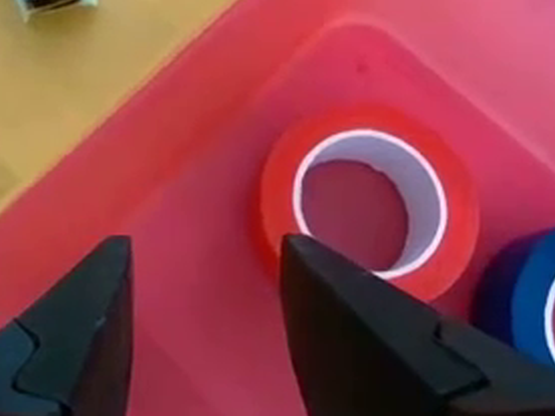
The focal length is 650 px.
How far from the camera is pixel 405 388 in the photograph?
0.069 m

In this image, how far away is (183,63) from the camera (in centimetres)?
15.5

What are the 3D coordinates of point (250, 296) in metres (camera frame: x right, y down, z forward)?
(-0.009, 0.027, 0.205)

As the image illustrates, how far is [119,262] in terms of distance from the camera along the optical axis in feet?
0.305

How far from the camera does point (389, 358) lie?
0.072 m

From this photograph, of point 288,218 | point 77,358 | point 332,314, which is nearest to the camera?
point 77,358

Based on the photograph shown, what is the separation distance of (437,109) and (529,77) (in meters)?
0.029

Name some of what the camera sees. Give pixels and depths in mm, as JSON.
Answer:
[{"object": "red roll", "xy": [364, 203], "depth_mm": 216}]

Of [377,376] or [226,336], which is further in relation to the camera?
[226,336]

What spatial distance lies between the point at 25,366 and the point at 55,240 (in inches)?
4.56

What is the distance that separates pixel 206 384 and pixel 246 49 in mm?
99

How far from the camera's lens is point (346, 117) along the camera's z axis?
19.7 centimetres

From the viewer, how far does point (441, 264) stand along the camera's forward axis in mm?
193

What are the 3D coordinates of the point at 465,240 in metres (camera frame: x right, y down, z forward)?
(0.051, 0.009, 0.196)

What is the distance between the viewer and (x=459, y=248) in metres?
0.195

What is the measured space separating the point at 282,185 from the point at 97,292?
0.113 metres

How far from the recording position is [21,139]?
8.04 inches

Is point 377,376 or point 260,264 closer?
point 377,376
